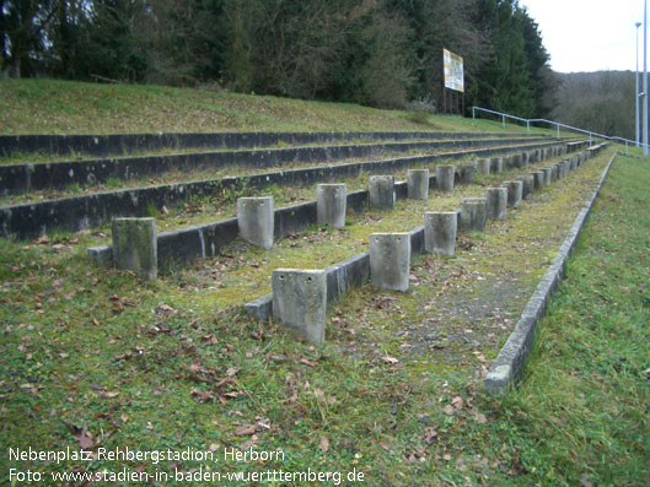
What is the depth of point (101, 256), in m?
4.703
